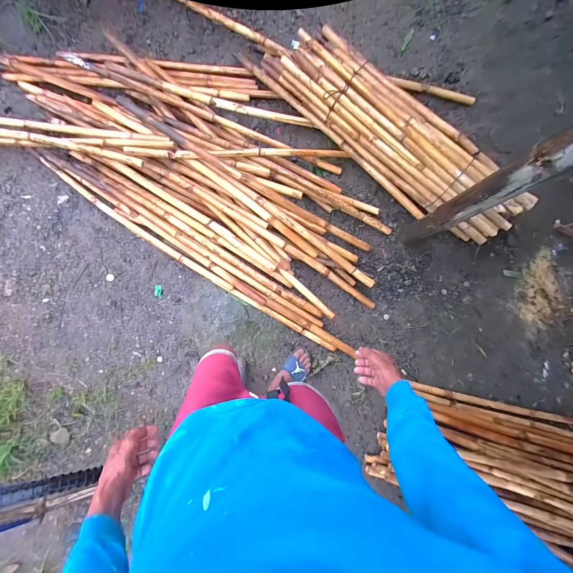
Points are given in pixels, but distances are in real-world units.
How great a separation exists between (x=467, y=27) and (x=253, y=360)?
199.9 cm

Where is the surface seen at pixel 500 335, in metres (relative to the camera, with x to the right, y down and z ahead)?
(1.007, 0.233, 1.365)

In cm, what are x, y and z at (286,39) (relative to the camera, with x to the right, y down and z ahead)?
(0.1, -125.1, 146.8)

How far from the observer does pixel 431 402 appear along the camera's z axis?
1287 millimetres

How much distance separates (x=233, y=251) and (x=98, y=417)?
0.905m

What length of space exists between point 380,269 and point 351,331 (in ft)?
1.065

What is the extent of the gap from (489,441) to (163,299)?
1.526 meters

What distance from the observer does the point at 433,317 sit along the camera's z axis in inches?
53.01

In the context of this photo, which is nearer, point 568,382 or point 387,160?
point 387,160

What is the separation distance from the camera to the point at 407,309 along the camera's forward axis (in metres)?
1.350

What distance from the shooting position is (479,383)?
4.439ft

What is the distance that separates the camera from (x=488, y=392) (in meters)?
1.350

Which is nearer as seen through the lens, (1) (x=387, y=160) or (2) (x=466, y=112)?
(1) (x=387, y=160)

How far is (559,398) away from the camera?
138.3cm

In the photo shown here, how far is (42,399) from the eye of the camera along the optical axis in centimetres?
121.3

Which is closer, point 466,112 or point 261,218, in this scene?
point 261,218

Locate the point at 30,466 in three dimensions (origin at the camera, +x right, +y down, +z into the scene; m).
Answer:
(-1.049, 0.739, 1.189)

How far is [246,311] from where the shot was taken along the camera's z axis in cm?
130.9

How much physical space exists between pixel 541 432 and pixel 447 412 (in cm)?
41.1

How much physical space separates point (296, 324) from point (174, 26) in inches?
60.22

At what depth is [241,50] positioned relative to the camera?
1394 mm
